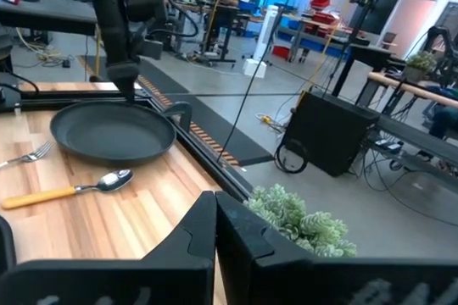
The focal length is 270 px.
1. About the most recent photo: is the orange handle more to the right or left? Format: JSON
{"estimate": "left"}
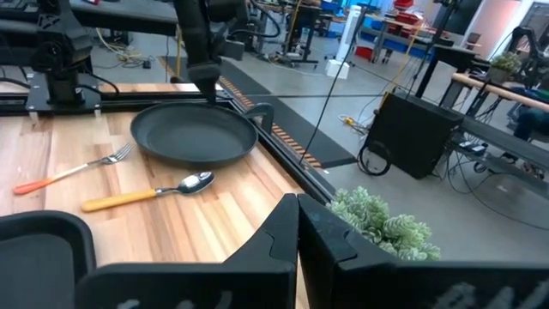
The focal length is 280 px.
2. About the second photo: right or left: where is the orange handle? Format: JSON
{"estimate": "left"}
